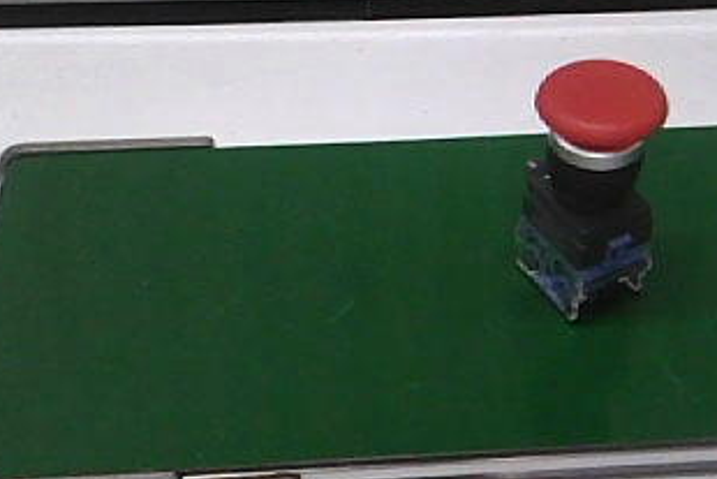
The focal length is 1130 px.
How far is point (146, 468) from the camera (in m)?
0.323
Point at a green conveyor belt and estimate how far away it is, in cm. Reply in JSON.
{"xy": [227, 306], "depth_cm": 36.9}
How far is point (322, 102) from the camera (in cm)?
55.8
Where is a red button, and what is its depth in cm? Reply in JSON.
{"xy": [597, 102], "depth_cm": 31.7}
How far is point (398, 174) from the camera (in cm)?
41.5
